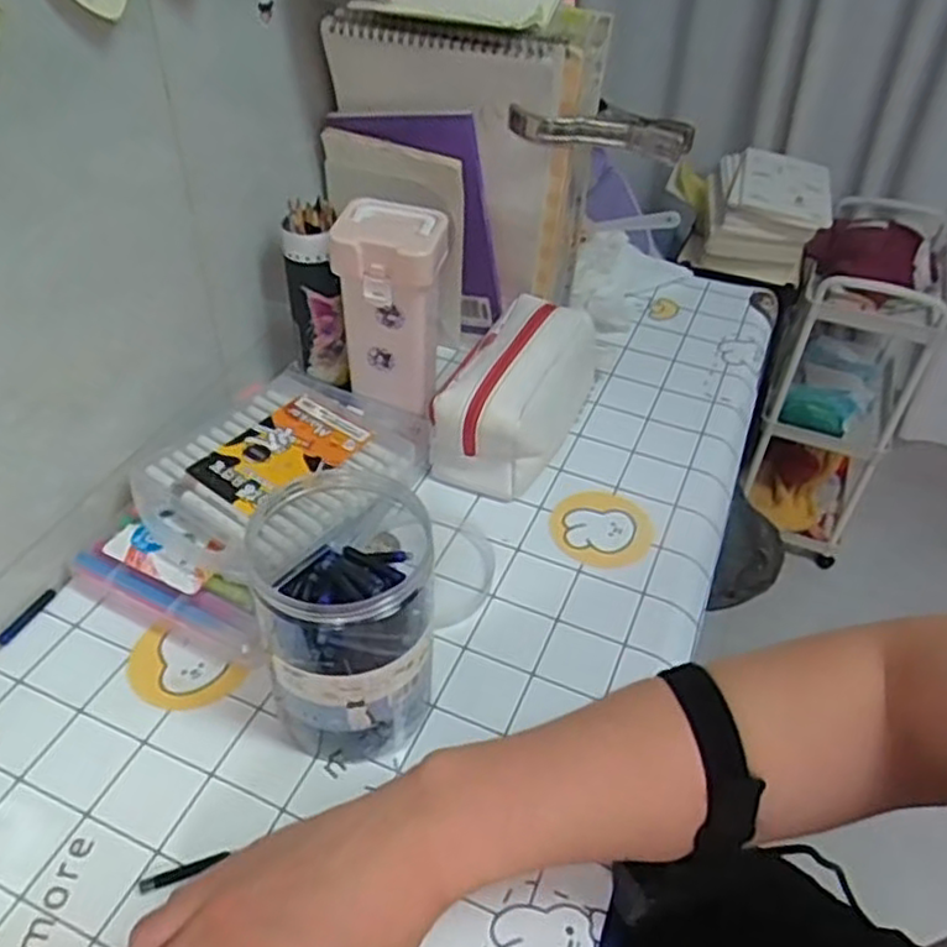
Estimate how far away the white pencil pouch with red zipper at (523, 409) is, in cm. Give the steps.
Edges: (584, 312), (448, 484)
Physical span ~ 18.5 cm
Apparent span = sqrt((584 - 448)**2 + (484 - 312)**2) = 219 px
Focal length ~ 820 px
Depth = focal length * physical span / apparent span = 820 * 18.5 / 219 = 69.3 cm
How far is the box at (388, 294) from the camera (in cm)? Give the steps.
Edges: (393, 201), (373, 400)
Physical span ~ 16.3 cm
Apparent span = sqrt((393 - 373)**2 + (400 - 201)**2) = 200 px
Depth = focal length * physical span / apparent span = 820 * 16.3 / 200 = 66.8 cm
